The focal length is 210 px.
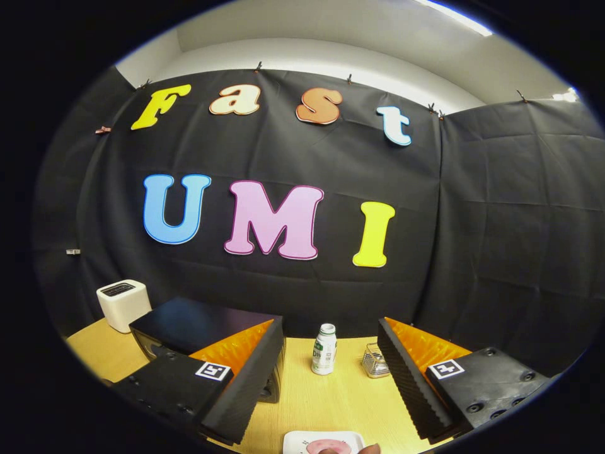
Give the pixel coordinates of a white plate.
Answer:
(302, 438)

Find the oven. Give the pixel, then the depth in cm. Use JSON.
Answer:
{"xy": [188, 328], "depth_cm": 35.8}

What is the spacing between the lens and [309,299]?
0.772 metres

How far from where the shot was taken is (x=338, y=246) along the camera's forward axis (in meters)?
0.793

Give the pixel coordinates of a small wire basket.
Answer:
(374,361)

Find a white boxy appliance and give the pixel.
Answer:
(124, 304)

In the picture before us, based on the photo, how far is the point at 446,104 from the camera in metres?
0.881

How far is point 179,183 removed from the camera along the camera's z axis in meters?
0.717

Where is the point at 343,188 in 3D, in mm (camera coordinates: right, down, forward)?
(159, -176, 802)

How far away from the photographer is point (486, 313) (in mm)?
519

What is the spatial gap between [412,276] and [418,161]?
25.39 inches

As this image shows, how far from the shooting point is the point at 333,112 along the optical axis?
79.8 centimetres

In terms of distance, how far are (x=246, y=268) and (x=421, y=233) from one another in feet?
2.562

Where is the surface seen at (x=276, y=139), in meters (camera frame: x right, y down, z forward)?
(-0.114, -0.403, 0.766)

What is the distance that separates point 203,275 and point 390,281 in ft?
2.566

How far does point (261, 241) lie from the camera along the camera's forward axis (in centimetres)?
75.9

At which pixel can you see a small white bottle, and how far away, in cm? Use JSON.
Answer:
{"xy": [324, 349], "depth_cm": 42.2}

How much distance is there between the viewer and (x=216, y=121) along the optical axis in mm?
733

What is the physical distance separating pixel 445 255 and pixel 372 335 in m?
0.559

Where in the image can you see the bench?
(334, 403)
